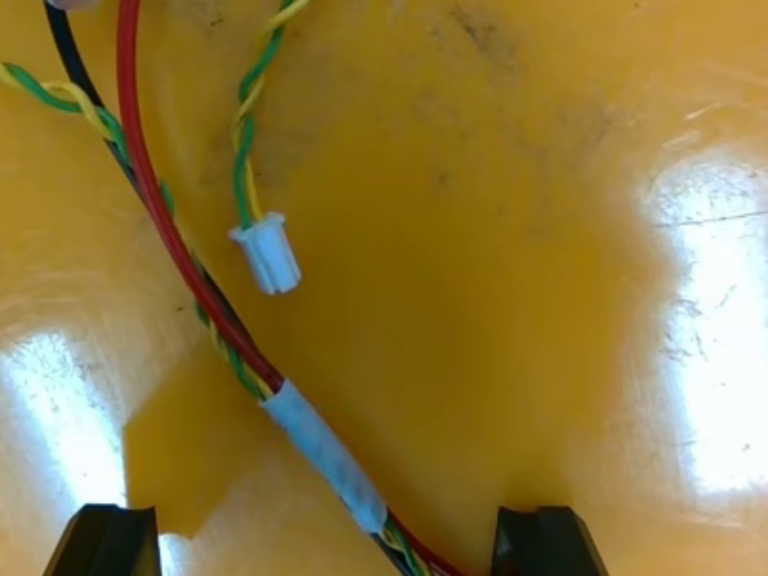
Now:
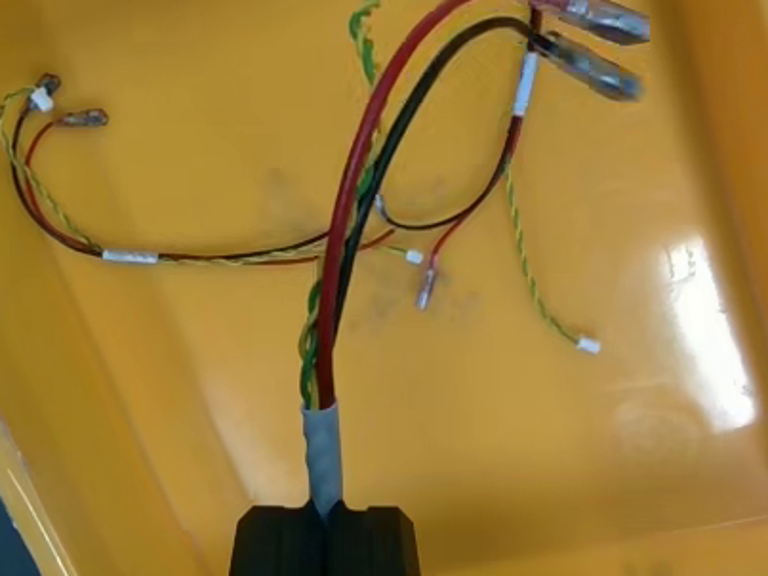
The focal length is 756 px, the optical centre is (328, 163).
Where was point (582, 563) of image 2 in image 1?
out of view
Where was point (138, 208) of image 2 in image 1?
out of view
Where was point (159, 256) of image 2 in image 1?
out of view
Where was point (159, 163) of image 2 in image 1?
out of view
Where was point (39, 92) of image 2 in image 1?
out of view
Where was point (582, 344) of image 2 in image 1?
out of view
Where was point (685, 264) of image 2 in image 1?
out of view
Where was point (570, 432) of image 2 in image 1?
out of view
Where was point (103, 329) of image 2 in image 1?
out of view
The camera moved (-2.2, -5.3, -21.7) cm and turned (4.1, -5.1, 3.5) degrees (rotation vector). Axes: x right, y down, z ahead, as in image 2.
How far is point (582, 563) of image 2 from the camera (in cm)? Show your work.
In image 1: out of view, so can't triangulate
Depth ≈ 31.4 cm
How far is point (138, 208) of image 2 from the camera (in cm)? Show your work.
In image 1: out of view, so can't triangulate
Depth ≈ 31.0 cm
